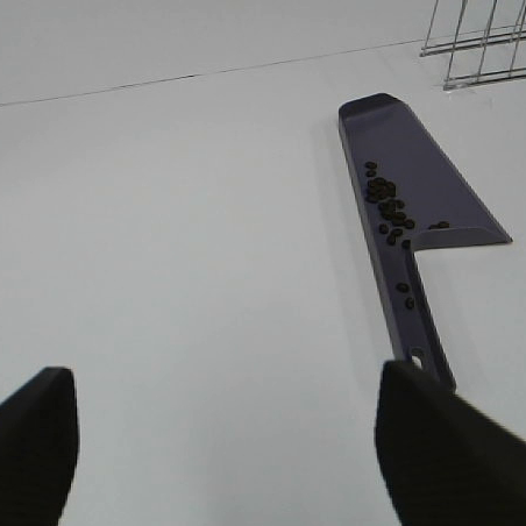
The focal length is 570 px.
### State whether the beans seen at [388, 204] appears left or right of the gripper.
right

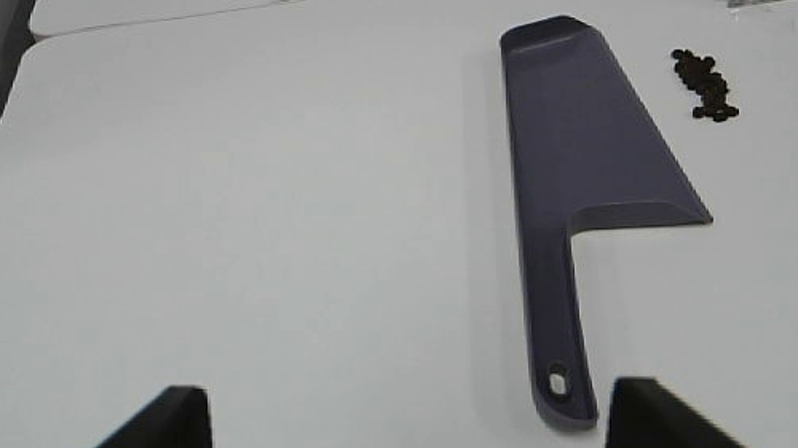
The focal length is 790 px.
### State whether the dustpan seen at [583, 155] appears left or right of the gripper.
right

